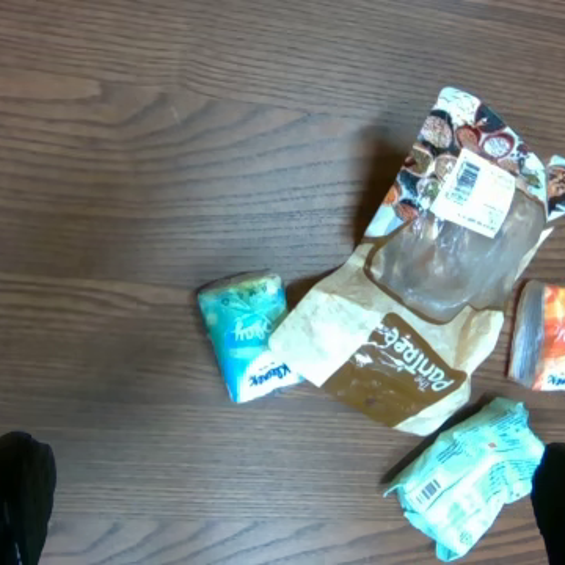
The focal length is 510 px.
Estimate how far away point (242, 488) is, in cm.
35.4
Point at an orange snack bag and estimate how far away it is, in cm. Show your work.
Pixel: (557, 324)
Opposite edges: (550, 390), (563, 287)
Span in the image = √((563 - 550)² + (390 - 287)²) = 104 px
Actual span ≈ 7.3 cm
Depth = focal length × actual span / span in the image = 510 × 7.3 / 104 = 35.8 cm
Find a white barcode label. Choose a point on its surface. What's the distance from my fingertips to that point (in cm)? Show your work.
Where the fingertips would meet: pixel (284, 464), depth ≈ 9.5 cm
White barcode label: pixel (470, 204), depth ≈ 29.7 cm
Forward = object depth - fingertip depth = 29.7 - 9.5 = 20.2 cm
Right of the fingertips ≈ 10.6 cm
Down from the fingertips ≈ -8.0 cm
Total distance = √(forward² + right² + down²) = √(20.2² + 10.6² + (-8.0)²) = 24.2 cm
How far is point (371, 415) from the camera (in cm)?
32.9
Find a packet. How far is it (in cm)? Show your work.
Pixel: (470, 476)
Opposite edges: (416, 528), (526, 423)
Span in the image = √((526 - 416)² + (528 - 423)²) = 152 px
Actual span ≈ 10.9 cm
Depth = focal length × actual span / span in the image = 510 × 10.9 / 152 = 36.6 cm
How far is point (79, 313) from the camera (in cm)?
32.3
